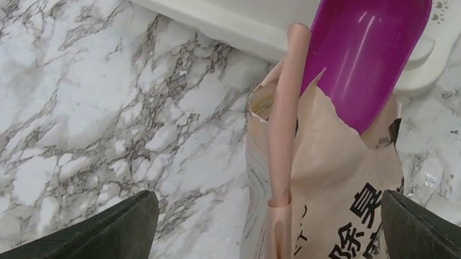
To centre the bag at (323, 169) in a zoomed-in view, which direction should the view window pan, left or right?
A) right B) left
A)
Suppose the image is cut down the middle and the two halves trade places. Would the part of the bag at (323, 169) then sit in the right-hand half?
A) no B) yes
A)
